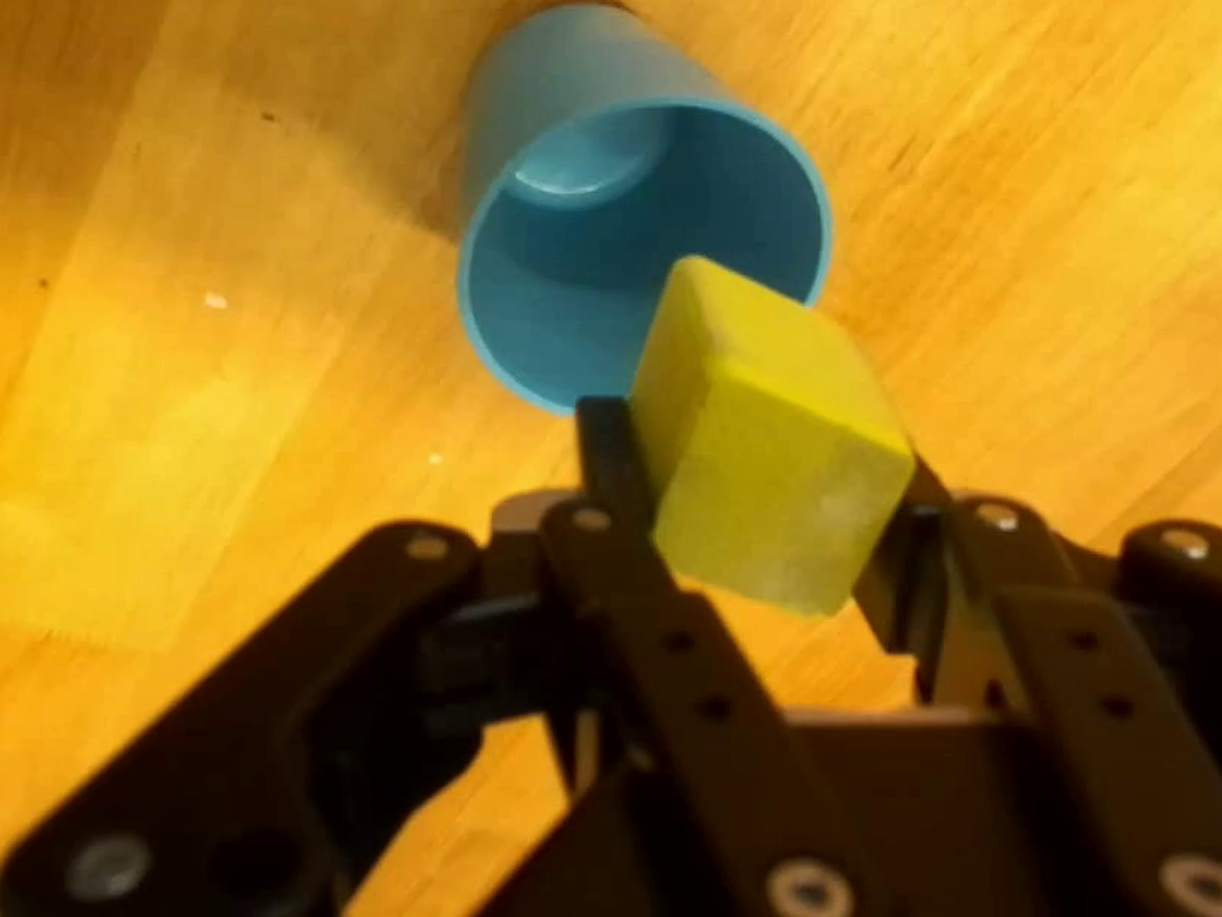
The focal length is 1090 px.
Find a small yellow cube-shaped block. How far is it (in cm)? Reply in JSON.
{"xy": [773, 443], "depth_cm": 13.8}
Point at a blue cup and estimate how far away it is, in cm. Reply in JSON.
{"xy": [629, 176], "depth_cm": 27.7}
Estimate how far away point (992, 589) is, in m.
0.110
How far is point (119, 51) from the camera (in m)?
0.255
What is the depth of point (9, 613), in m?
0.356
